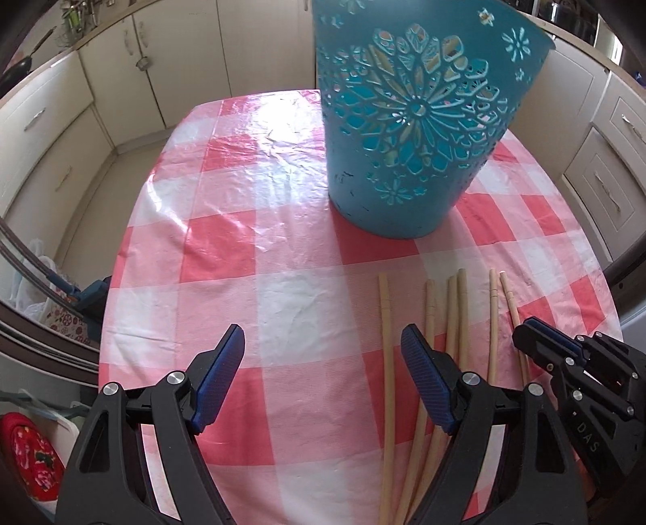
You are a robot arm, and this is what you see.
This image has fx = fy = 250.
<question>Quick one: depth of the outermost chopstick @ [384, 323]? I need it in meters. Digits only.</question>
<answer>0.137</answer>
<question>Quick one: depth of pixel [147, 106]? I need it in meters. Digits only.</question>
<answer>0.773</answer>
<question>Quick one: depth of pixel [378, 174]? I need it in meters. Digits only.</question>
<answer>0.123</answer>
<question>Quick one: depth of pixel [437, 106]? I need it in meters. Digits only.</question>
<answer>0.076</answer>
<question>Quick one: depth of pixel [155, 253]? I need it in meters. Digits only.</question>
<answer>0.156</answer>
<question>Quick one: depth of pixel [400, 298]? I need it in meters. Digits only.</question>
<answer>0.146</answer>
